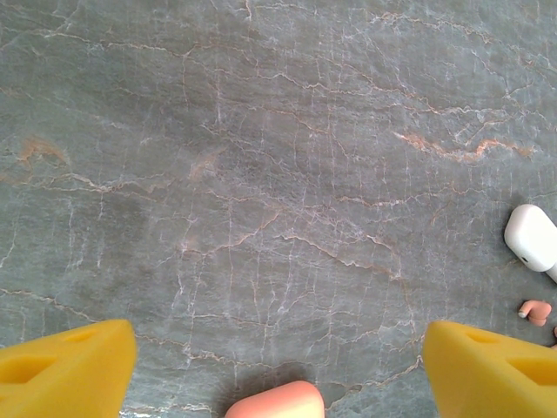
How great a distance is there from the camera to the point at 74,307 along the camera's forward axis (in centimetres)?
16.0

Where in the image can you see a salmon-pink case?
[277,402]

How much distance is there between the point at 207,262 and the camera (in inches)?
7.38

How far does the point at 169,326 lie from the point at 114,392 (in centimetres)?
9.9

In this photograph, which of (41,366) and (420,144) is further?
(420,144)

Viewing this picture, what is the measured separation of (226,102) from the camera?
19.5 cm

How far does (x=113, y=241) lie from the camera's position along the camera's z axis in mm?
168

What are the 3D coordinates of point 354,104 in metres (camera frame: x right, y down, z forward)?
(0.055, -0.072, 0.234)

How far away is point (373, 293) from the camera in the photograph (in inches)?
9.28

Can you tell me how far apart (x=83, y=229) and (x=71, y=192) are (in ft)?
0.059

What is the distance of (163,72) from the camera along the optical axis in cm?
18.0

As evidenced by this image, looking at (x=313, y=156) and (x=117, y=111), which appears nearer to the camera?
(x=117, y=111)

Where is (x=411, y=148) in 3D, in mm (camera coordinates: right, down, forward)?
(102, -46, 255)

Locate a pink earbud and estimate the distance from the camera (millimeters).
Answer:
[535, 311], 304 millimeters

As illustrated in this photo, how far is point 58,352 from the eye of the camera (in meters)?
0.070

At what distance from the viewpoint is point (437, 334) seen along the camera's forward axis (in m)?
0.084

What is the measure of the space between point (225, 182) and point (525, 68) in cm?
31.9

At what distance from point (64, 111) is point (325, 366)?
0.205 m

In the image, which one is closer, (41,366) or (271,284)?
(41,366)
